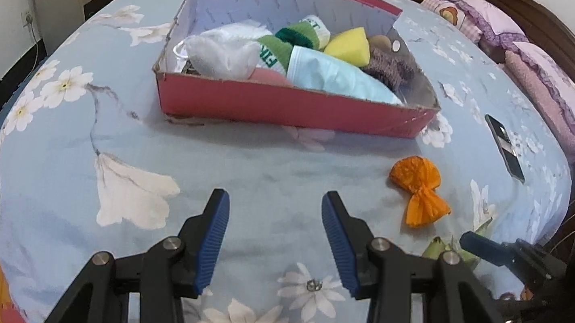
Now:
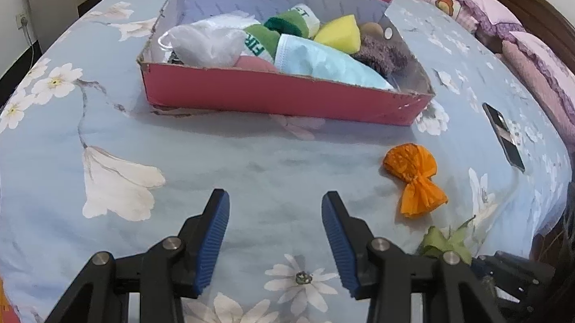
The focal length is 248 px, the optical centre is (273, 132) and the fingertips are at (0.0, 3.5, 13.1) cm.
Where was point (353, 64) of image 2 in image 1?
[362, 77]
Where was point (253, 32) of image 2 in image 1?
[266, 43]
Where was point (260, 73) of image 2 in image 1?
[274, 87]
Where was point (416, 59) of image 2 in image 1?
[422, 72]
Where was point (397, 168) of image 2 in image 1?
[403, 180]
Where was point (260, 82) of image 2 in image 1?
[273, 94]
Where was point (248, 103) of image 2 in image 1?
[262, 114]
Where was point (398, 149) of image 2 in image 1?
[404, 161]
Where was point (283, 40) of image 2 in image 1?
[295, 53]
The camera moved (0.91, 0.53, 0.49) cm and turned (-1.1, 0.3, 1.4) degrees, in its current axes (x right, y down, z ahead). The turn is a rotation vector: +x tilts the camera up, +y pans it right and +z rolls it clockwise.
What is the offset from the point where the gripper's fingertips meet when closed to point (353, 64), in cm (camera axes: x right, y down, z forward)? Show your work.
Same point in image 1: (362, 77)
Lens distortion: small
With the camera's turn undone = (362, 77) rotated by (1.1, -0.3, -1.4) degrees = (360, 70)
Parallax in x = 360 − 353 = 7 px, too small to triangulate
Depth ≈ 23.3 cm
Right of the camera ≈ 8.0 cm
Down from the camera ≈ -6.9 cm
Offset = (right, down, depth) − fingertips = (8.0, -6.9, 23.3) − (0.0, 3.5, 13.1) = (8.0, -10.4, 10.2) cm
Would closing now pinch that exact spot? no
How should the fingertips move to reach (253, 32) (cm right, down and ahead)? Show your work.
Same point in image 1: (266, 43)
Lens distortion: small
With the camera's turn undone = (266, 43) rotated by (1.1, -0.3, -1.4) degrees = (262, 38)
Parallax in x = 262 − 253 = 9 px, too small to triangulate
Depth ≈ 22.2 cm
Right of the camera ≈ -1.9 cm
Down from the camera ≈ -9.6 cm
Offset = (right, down, depth) − fingertips = (-1.9, -9.6, 22.2) − (0.0, 3.5, 13.1) = (-1.9, -13.1, 9.1) cm
Would closing now pinch that exact spot? no
